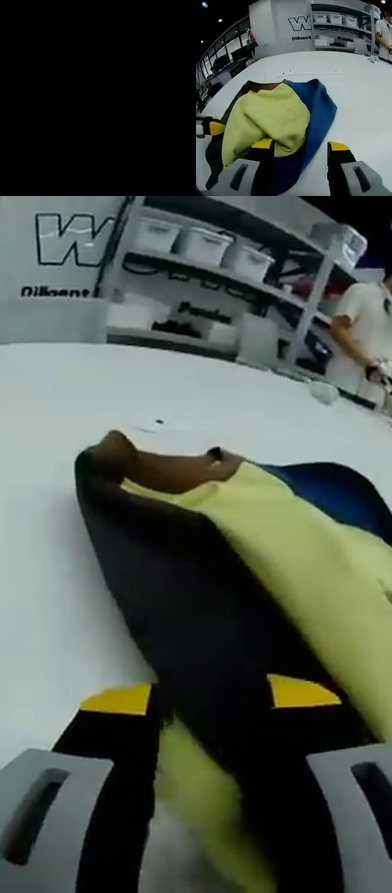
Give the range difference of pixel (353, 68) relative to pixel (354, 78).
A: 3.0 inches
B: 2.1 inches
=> A: 3.0 inches
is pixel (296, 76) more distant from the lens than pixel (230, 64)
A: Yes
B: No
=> B: No
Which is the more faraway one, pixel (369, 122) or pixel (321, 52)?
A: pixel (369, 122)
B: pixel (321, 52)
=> B: pixel (321, 52)
